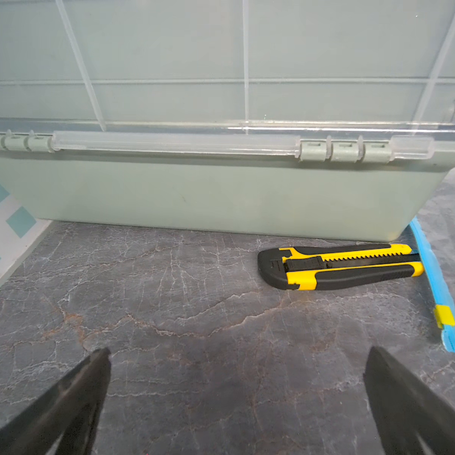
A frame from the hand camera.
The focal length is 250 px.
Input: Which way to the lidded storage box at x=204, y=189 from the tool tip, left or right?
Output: That's left.
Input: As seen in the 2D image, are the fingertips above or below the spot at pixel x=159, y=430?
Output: The fingertips appear above the spot at pixel x=159, y=430 in the 2D image.
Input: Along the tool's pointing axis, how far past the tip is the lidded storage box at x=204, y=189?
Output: About 13.5 cm, forward only.
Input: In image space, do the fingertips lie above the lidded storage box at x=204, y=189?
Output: No.
